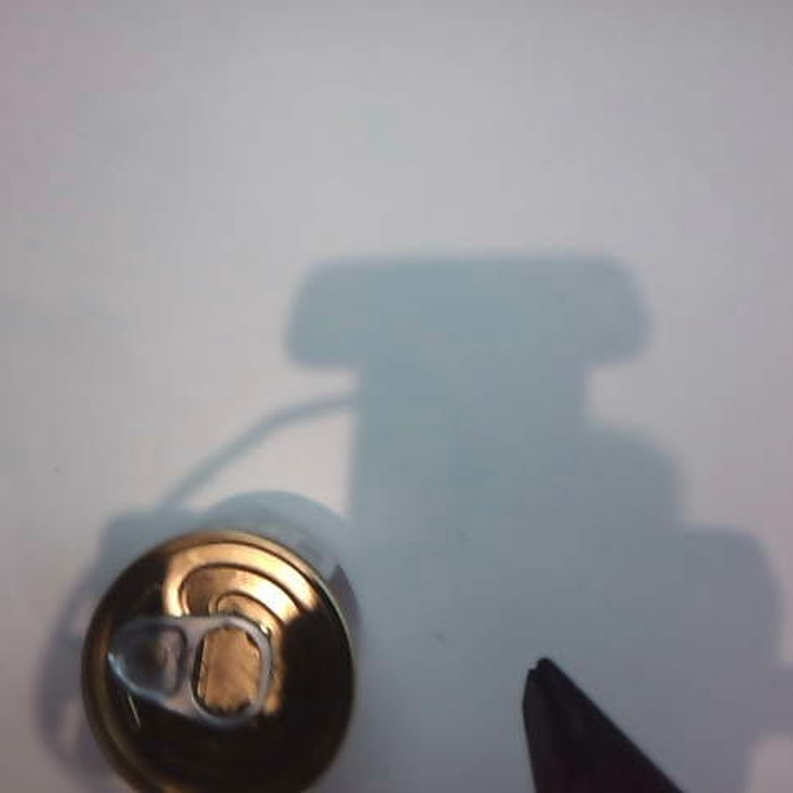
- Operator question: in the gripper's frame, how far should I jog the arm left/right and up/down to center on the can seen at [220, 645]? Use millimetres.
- left 12 mm / down 36 mm
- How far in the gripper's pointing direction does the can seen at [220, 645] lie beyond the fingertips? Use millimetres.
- about 37 mm
